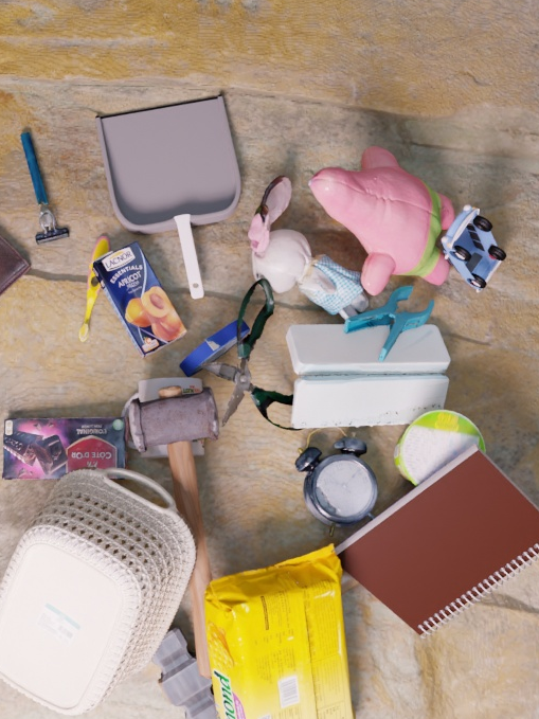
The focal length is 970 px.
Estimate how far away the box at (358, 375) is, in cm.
117.6
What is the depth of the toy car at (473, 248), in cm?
117.1
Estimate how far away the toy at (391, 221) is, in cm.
116.4
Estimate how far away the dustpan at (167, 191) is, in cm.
120.7
